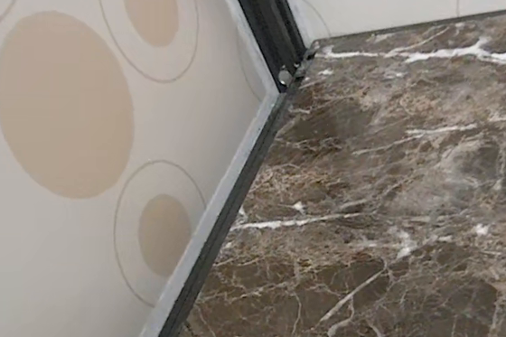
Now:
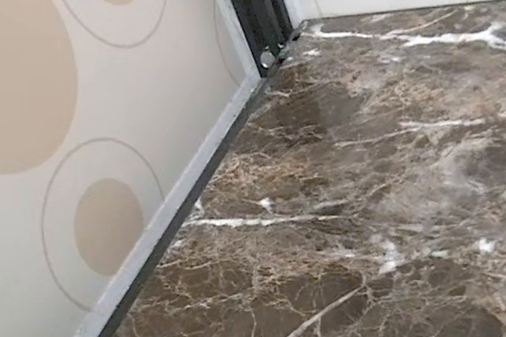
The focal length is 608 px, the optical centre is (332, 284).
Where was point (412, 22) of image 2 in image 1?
[411, 40]
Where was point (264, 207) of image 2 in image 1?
[298, 210]
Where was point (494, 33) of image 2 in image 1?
[482, 47]
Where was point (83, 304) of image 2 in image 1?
[148, 301]
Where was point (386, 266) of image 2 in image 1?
[402, 252]
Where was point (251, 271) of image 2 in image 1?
[292, 263]
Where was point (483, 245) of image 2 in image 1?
[479, 229]
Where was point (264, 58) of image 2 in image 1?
[282, 76]
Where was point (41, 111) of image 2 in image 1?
[108, 143]
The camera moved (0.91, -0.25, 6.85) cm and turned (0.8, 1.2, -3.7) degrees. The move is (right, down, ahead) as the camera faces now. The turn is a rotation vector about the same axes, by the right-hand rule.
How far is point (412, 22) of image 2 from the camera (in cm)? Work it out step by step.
Same point in image 1: (411, 40)
Lens distortion: small, but non-square pixels can throw off triangulation
Depth: about 41.1 cm
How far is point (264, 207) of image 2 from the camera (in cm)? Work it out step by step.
Same point in image 1: (298, 210)
Lens distortion: small
Without the rotation = (298, 210) rotated by (-0.8, -1.2, 3.7) degrees = (290, 216)
Disparity in x = 290 - 264 = 26 px
Pixels from centre = 290 - 332 = -42 px
Depth = (focal length * move right - pixels from centre * move ahead) / disparity = (608 * 0.91 - (-42) * 6.85) / 26 = (553.28 - (-287.7)) / 26 = 840.98 / 26 = 32.3 cm
